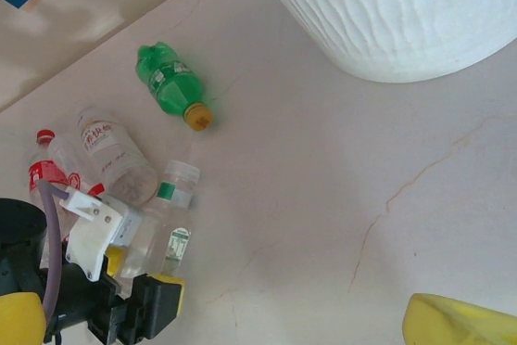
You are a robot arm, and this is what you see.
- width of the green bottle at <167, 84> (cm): 5.8
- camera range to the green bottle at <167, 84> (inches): 17.8
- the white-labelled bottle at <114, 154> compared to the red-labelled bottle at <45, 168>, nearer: white-labelled bottle
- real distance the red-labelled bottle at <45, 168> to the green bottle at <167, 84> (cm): 25.7
